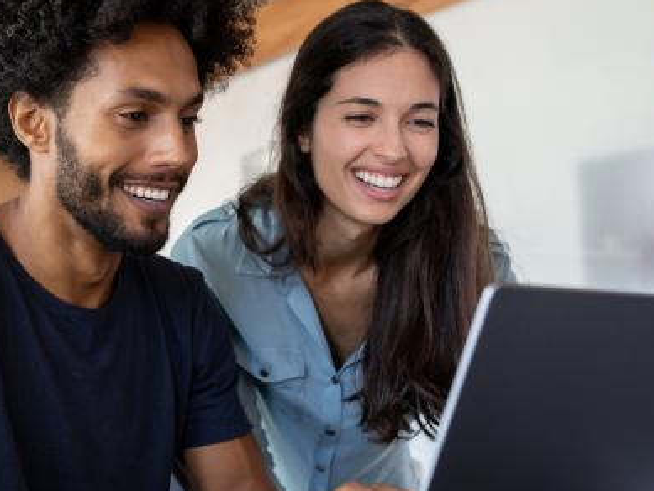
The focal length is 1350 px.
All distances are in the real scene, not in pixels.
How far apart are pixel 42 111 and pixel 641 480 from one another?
970mm

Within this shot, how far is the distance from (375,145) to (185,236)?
1.08 ft

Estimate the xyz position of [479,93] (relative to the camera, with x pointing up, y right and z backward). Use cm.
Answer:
(55, 55, -493)

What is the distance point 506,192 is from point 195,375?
3293mm

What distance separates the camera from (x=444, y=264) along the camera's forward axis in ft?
6.76

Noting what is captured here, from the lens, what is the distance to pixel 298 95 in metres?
2.16

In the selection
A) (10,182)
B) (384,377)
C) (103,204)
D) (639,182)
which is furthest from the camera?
(10,182)

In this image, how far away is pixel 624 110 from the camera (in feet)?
14.2

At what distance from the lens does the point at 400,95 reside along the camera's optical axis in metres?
2.08

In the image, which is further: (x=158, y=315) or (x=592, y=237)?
(x=592, y=237)

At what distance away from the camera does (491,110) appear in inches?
191

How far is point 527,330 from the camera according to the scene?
76 centimetres

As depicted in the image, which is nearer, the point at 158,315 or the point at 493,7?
the point at 158,315

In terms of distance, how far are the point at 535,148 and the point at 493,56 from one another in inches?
16.4

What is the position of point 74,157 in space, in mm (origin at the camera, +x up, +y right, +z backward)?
(104, -297, -1583)

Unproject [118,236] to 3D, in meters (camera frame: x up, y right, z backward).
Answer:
(0.01, -0.24, -1.55)

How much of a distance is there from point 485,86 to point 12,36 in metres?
3.39

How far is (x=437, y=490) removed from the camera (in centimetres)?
78

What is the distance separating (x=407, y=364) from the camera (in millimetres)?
1978

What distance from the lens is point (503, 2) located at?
4.85 meters

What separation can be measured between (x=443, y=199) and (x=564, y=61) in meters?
2.54

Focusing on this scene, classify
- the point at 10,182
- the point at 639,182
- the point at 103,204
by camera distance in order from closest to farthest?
the point at 103,204 < the point at 639,182 < the point at 10,182

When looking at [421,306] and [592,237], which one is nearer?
[421,306]
